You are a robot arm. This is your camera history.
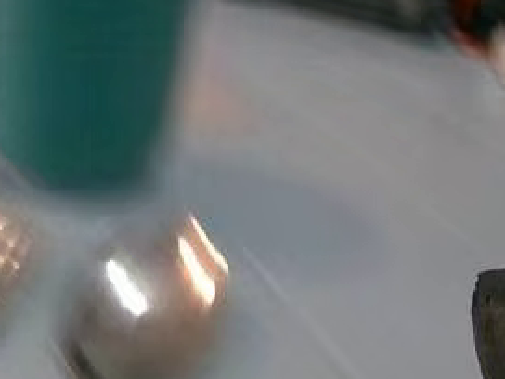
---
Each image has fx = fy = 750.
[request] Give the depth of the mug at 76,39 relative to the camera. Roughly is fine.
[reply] 0.24 m
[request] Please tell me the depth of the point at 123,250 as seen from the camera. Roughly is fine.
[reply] 0.22 m
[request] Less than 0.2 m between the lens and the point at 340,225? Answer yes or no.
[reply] no
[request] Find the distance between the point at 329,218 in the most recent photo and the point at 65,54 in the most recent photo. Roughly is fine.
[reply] 0.12 m
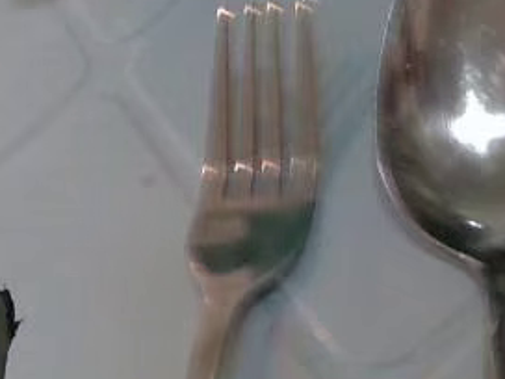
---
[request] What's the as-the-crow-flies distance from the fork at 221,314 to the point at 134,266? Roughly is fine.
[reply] 0.02 m
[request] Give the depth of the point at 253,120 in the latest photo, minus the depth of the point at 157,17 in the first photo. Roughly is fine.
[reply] -0.10 m
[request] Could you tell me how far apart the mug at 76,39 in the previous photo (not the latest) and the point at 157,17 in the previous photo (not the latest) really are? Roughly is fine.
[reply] 0.03 m
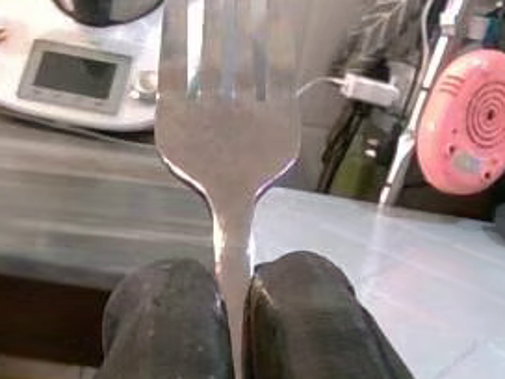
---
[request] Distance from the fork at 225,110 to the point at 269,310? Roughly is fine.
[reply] 0.05 m
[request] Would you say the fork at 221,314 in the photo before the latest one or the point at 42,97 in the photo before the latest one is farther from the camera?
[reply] the point at 42,97 in the photo before the latest one
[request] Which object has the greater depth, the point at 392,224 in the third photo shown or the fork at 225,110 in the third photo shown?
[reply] the point at 392,224 in the third photo shown
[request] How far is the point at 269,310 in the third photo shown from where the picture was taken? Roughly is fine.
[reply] 0.08 m
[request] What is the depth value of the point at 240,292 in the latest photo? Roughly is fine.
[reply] 0.10 m
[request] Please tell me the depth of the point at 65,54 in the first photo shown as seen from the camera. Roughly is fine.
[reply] 0.24 m
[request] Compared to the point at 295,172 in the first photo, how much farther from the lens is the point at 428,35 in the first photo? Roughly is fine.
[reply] 0.27 m
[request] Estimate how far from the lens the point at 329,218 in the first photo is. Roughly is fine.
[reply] 0.31 m
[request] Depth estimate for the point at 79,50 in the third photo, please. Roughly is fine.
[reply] 0.88 m
